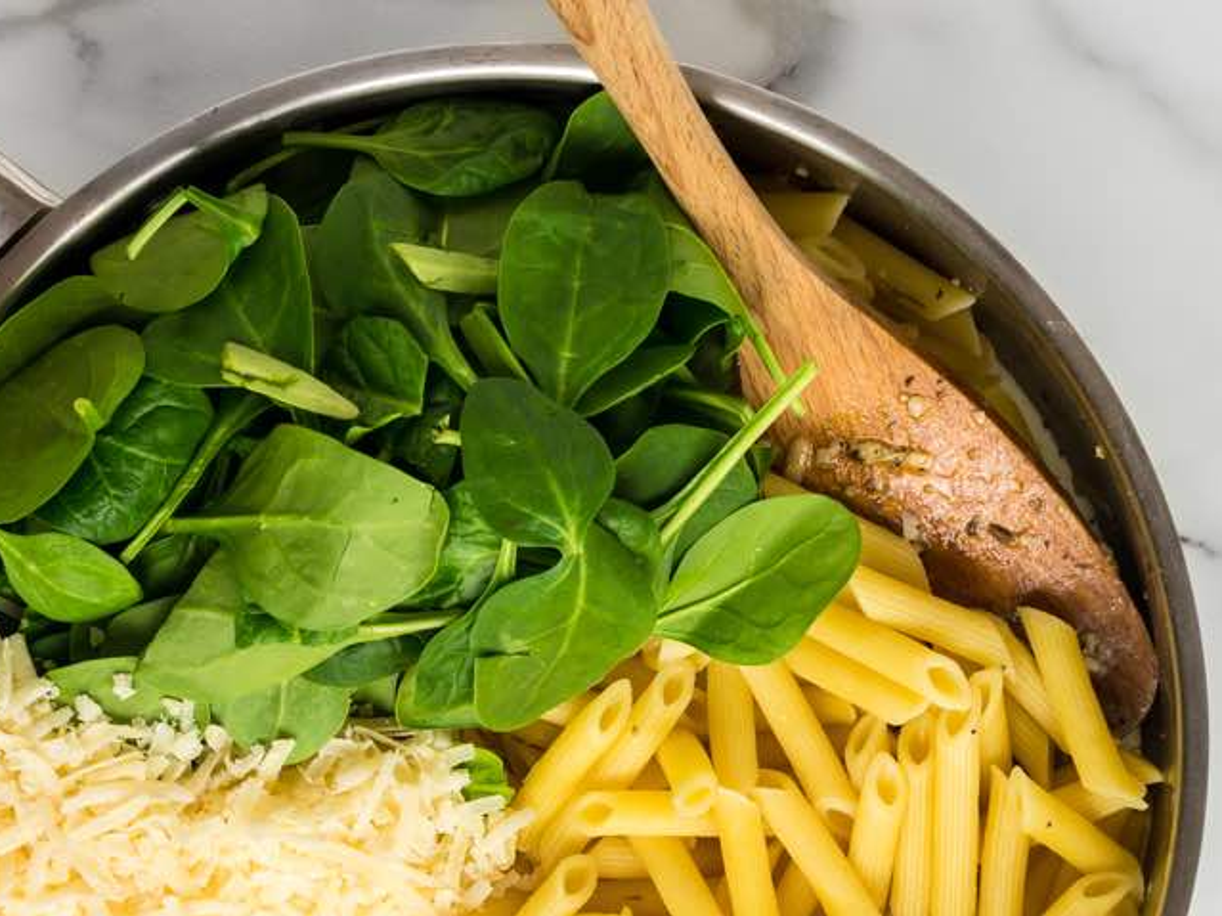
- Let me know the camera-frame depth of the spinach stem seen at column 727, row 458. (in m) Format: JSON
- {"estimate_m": 0.648}
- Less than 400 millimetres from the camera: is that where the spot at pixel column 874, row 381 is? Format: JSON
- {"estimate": false}
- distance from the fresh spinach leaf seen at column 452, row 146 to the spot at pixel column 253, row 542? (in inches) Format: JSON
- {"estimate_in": 3.7}
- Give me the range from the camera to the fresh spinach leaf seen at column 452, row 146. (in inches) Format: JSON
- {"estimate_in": 25.8}
